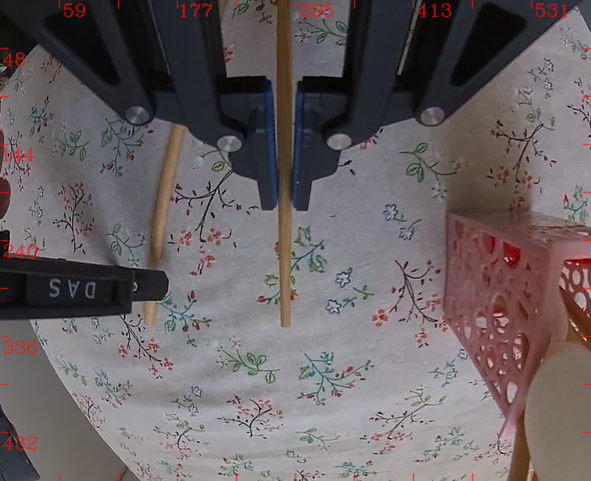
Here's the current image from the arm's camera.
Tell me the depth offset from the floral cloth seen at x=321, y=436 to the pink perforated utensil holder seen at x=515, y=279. That's about -119mm.
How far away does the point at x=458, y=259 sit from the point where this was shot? The depth is 144mm.
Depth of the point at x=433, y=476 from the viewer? That's 207mm.
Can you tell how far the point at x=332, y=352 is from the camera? The camera is 183mm from the point at x=332, y=352.
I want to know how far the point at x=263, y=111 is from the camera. Approximately 68mm.
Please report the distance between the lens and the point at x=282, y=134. Somewhere near 111mm.
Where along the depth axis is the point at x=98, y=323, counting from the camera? About 201mm.
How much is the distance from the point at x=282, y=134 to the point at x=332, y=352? Estimated: 137mm.
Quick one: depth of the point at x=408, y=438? 198mm or so.
